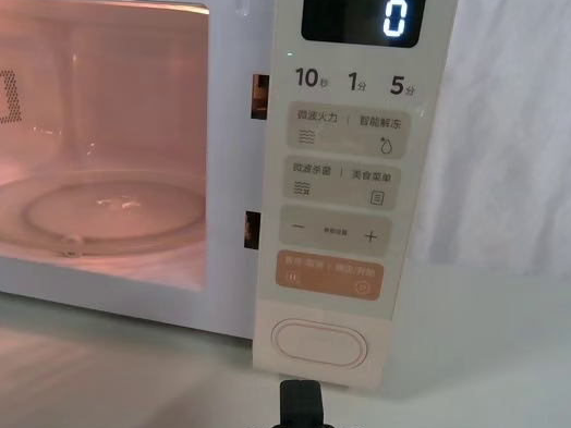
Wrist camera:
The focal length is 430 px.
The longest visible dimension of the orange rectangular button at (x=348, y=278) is 2 inches.
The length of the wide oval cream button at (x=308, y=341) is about 2 inches.
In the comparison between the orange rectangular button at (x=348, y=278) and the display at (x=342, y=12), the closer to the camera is the display.
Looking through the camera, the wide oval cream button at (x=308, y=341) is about 10 inches away.
